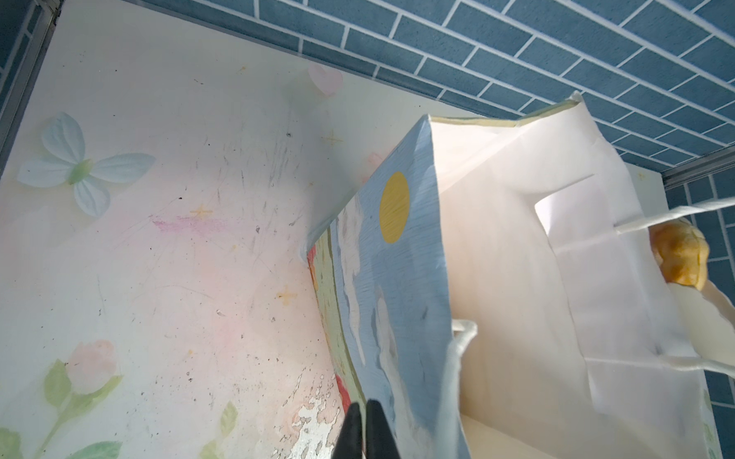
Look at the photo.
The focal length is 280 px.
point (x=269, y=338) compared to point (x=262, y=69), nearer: Point (x=269, y=338).
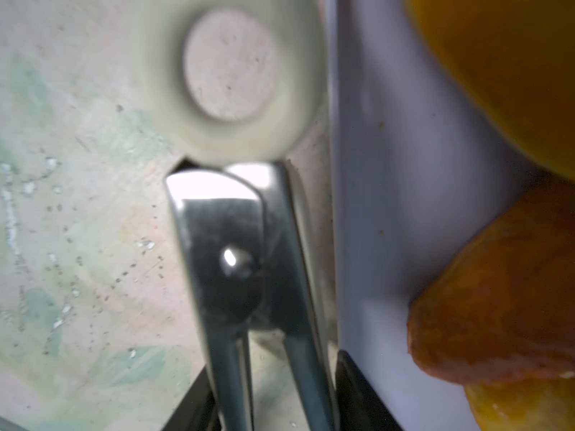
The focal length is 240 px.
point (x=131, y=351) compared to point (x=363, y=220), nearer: Point (x=363, y=220).
